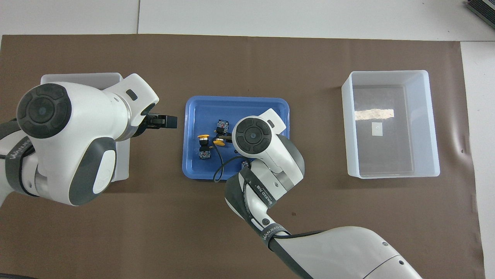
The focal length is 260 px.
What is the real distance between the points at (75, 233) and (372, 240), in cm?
85.1
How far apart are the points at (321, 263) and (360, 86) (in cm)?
67.4
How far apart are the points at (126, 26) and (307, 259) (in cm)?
93.9
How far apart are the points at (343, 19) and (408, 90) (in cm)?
33.5
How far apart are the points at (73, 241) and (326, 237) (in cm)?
79.1
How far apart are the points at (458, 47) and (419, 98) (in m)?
0.269
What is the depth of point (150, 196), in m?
0.851
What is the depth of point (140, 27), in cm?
93.4
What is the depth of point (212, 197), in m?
0.853
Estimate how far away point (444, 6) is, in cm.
96.8
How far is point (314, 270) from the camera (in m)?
0.412
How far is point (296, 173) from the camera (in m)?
0.539
